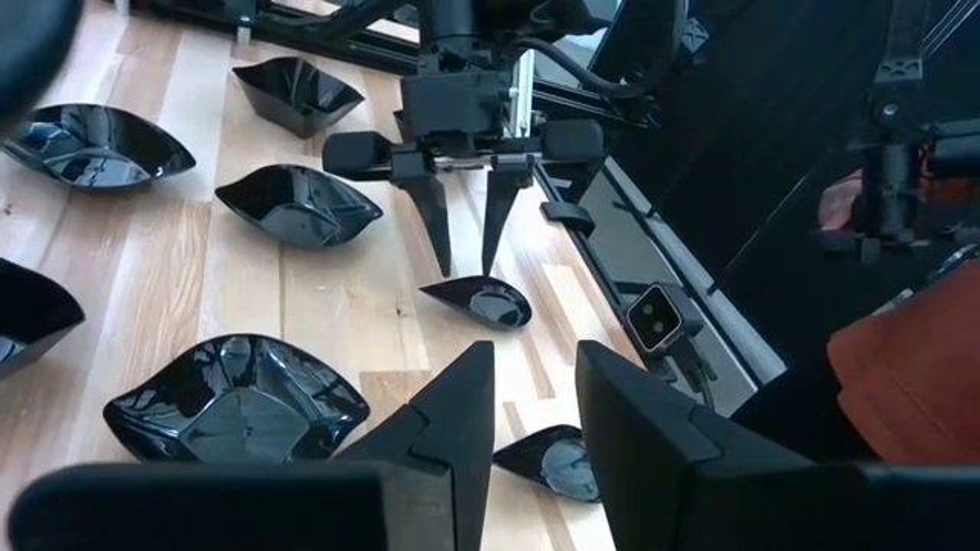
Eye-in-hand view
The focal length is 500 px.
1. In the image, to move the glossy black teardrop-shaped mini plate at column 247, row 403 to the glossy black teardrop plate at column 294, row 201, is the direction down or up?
Up.
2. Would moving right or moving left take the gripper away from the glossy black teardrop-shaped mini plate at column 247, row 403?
Right.
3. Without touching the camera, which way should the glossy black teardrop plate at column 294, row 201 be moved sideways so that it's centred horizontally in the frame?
Right.
